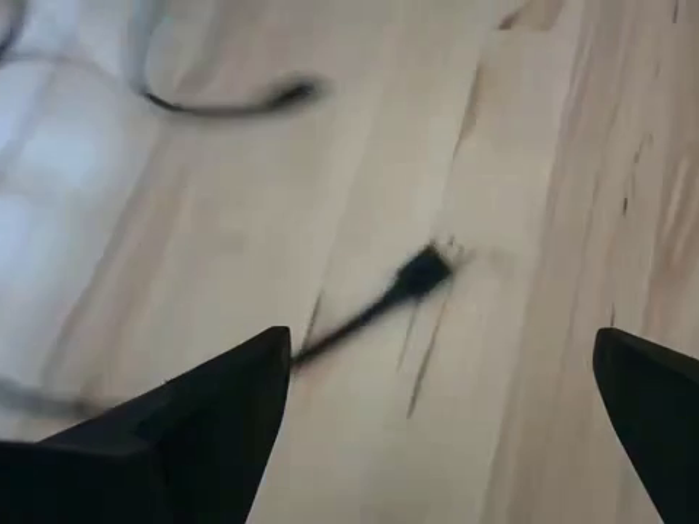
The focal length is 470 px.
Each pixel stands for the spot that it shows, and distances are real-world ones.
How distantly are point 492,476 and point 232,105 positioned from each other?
9.18 inches

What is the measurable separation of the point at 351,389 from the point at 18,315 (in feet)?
0.607

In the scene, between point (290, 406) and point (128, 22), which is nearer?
point (290, 406)

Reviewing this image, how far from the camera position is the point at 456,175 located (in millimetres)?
229

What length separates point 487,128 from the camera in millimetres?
234

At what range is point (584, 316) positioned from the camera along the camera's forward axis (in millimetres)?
193

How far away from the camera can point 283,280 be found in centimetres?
23.1

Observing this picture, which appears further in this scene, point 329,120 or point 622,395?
point 329,120

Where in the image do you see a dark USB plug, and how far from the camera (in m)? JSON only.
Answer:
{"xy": [424, 272], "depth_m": 0.216}

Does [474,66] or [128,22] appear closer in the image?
[474,66]

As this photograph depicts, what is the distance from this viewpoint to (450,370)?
7.82 inches

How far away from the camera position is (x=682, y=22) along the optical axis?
0.750 feet

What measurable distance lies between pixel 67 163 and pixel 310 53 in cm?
15.6

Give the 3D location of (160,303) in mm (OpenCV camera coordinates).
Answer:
(-93, 21, 242)

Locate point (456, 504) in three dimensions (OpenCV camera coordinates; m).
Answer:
(0.042, 0.095, 0.180)

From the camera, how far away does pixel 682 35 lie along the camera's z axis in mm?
226

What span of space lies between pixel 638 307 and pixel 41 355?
284mm

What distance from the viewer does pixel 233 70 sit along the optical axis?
0.283 m
